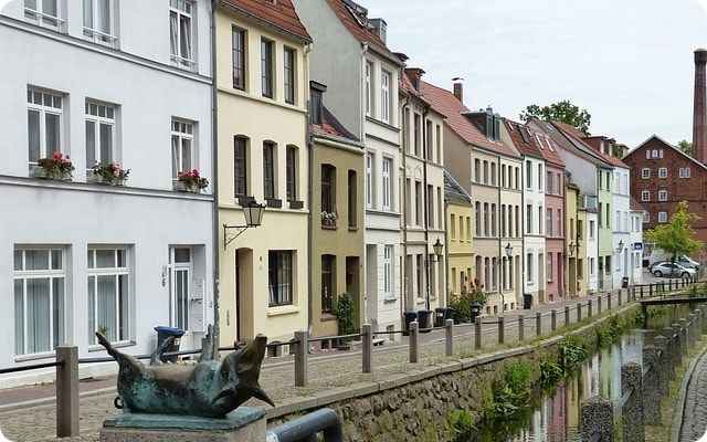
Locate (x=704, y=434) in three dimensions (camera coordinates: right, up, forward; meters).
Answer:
(5.06, -3.08, 14.50)

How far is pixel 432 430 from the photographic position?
18109 mm

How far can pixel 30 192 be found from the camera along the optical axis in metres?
15.5

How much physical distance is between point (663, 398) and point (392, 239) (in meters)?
15.2

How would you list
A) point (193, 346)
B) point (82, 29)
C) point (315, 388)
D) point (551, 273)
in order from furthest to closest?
point (551, 273) → point (193, 346) → point (82, 29) → point (315, 388)

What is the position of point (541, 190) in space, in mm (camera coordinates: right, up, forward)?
(10316, 1664, 55062)

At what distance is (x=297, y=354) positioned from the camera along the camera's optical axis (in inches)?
543

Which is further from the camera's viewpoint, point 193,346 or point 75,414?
point 193,346

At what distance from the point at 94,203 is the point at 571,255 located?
46.0 m

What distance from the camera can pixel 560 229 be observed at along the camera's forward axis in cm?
5841

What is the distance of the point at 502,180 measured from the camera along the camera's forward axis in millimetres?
48406

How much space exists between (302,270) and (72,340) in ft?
30.2

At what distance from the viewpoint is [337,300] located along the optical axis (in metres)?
27.5

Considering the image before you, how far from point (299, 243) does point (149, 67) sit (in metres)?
7.61

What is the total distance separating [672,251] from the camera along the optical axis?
76.2 metres

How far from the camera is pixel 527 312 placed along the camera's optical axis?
4631cm

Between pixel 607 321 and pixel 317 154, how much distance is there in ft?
50.0

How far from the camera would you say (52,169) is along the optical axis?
624 inches

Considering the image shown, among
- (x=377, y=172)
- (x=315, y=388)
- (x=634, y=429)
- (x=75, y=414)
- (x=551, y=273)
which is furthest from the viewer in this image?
(x=551, y=273)

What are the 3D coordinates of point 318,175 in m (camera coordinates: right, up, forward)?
(-0.91, 1.20, 26.22)

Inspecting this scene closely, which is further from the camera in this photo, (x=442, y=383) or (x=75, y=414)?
(x=442, y=383)

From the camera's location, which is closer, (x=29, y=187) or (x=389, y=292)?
(x=29, y=187)

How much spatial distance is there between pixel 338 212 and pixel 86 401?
601 inches
